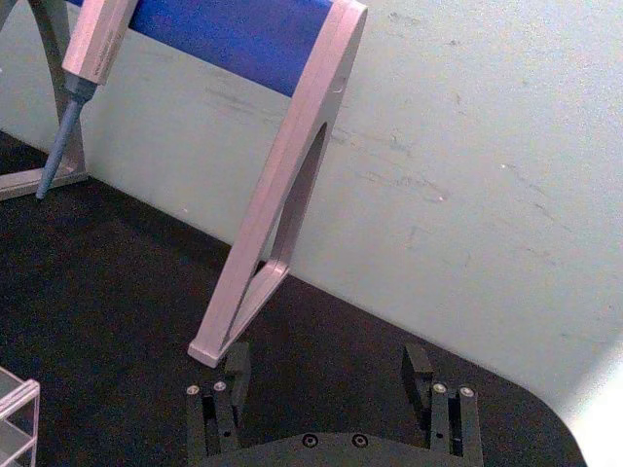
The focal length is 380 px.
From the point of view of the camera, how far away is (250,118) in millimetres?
411

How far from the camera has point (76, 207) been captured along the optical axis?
41.7 cm

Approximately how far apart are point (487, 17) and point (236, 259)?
0.954 feet

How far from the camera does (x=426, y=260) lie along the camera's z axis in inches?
16.20

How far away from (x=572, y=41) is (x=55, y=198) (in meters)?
0.520

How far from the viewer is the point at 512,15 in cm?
31.7

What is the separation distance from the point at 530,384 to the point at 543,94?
1.019 feet

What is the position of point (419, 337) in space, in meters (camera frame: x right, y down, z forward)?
(0.125, 0.118, 0.436)

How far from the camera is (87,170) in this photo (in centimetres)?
47.1

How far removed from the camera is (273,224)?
27.6cm

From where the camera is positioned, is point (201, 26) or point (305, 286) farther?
point (305, 286)

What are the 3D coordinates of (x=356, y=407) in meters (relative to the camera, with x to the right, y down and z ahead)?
(0.040, 0.144, 0.316)

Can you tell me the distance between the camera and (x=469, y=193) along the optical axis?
37.6 cm

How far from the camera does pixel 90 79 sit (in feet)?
0.876

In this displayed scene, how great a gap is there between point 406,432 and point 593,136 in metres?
0.301

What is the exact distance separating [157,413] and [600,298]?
414 mm

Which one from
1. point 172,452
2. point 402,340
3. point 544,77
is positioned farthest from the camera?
point 402,340

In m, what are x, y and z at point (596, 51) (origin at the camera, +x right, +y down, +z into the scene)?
(0.235, -0.150, 0.311)

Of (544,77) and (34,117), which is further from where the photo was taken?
(34,117)

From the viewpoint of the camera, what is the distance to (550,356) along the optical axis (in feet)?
1.349

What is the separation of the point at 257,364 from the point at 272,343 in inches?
1.19

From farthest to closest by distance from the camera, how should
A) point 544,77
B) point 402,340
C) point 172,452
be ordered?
1. point 402,340
2. point 544,77
3. point 172,452

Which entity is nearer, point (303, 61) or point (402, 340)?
point (303, 61)
